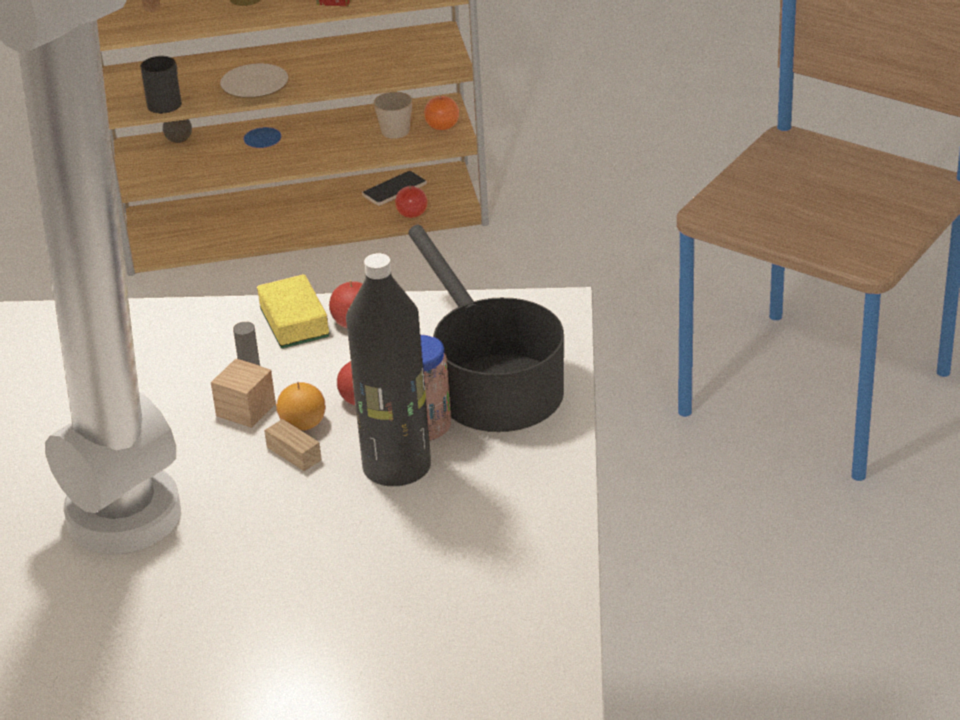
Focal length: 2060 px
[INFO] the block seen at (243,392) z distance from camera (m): 2.65
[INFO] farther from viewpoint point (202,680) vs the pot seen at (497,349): pot seen at (497,349)
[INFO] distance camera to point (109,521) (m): 2.49
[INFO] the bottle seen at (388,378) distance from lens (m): 2.47
